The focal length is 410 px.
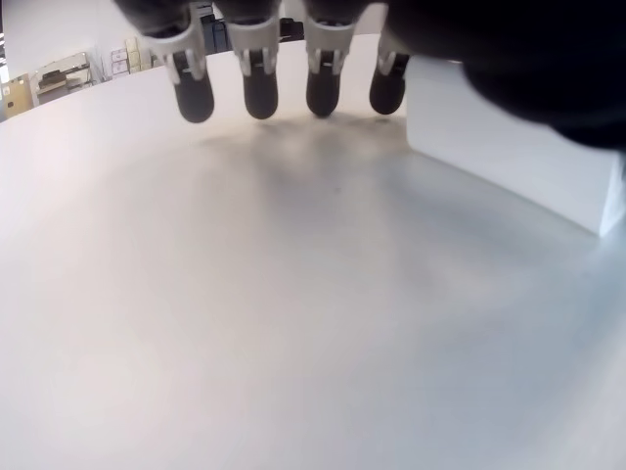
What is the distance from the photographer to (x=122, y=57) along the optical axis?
4.424 m

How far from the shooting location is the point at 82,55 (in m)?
4.039

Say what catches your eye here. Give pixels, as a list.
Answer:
- charger (509,148)

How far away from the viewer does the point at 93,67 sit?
13.767 ft
